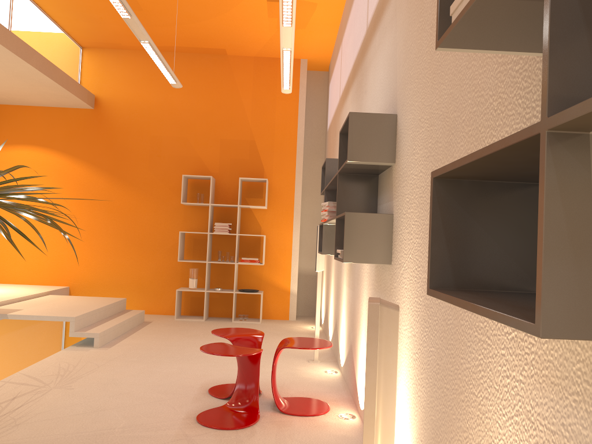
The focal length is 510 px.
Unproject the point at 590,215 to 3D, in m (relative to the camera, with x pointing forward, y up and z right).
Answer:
(0.61, 0.01, 0.35)

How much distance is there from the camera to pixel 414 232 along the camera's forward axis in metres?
2.22

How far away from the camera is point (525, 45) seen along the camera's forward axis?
1.06 meters

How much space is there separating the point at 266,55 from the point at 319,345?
520cm

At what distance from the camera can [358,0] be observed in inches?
181

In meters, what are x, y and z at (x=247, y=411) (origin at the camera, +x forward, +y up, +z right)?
(3.37, -1.24, -0.32)

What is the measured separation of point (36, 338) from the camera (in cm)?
655

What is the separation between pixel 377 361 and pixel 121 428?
7.55 feet

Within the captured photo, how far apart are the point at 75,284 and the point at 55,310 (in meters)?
2.04

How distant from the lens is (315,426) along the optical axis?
127 inches

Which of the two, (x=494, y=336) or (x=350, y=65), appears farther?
(x=350, y=65)

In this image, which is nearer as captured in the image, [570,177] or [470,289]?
[570,177]

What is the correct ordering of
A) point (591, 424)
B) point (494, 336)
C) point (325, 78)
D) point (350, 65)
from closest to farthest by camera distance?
1. point (591, 424)
2. point (494, 336)
3. point (350, 65)
4. point (325, 78)

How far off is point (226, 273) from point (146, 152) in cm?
212

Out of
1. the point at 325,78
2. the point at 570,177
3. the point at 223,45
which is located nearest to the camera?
the point at 570,177

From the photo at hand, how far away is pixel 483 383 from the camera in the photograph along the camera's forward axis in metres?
1.40

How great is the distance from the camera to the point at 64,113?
749 cm

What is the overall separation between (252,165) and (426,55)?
5.49m

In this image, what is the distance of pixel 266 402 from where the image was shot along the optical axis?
3.64 meters

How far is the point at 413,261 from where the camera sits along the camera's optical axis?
7.26 ft

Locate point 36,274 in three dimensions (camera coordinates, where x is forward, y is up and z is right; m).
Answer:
(7.40, -0.76, -3.75)

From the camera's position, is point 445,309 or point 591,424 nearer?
point 591,424

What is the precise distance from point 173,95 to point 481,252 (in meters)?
7.07
